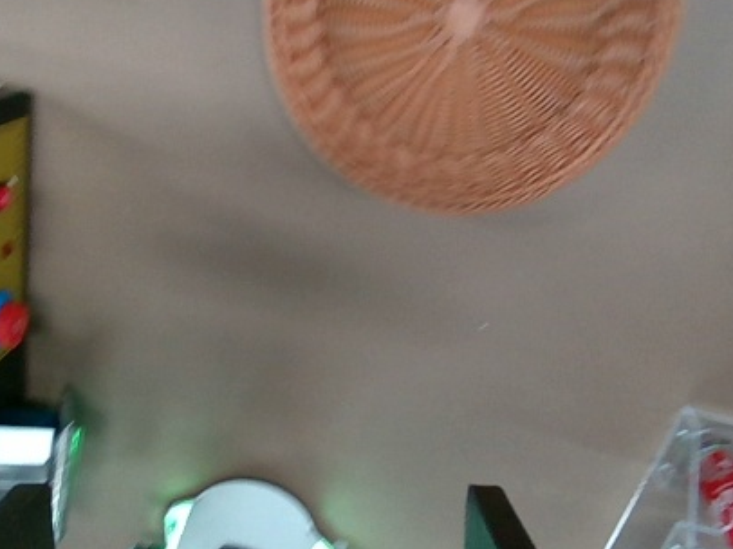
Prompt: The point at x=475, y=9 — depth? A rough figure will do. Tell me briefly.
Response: Depth: 22 in.

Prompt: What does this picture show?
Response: A woven wicker item lies on a plain surface, with a clear container holding something red at the lower right, a yellow and black object at the left edge, and a white rounded gripper part with a green glow at the bottom.

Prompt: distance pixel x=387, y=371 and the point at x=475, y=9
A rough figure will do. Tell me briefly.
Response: Around 13 in.

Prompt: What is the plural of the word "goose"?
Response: The plural of "goose" is "geese".

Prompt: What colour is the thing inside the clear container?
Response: It is red.

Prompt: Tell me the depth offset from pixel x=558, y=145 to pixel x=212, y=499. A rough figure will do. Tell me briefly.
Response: Approximately 6 in.

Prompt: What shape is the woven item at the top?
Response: It is round, with its top cut off by the edge of the photo.

